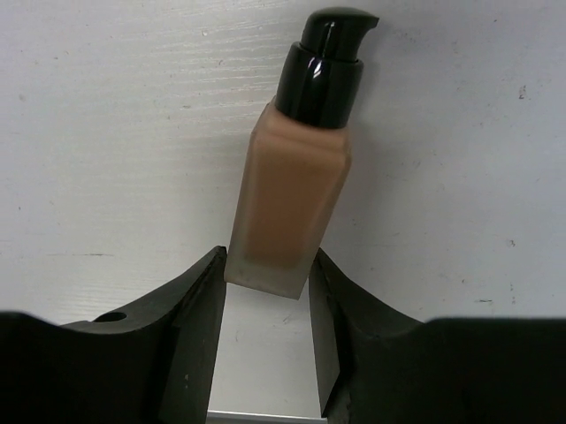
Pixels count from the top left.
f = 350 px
From where the picture was taken, the point at (540,218) is about 14 cm away.
Seen from the camera, the point at (344,71) lies at a depth of 10 cm.
The point at (263,266) appears at a camera distance of 13 cm.
The point at (278,63) lies at roughly 12 cm from the camera.
The distance between the lens and the point at (90,79) is 13 cm.
Between the point at (445,215) and the point at (371,30), the one more in the foreground is the point at (371,30).
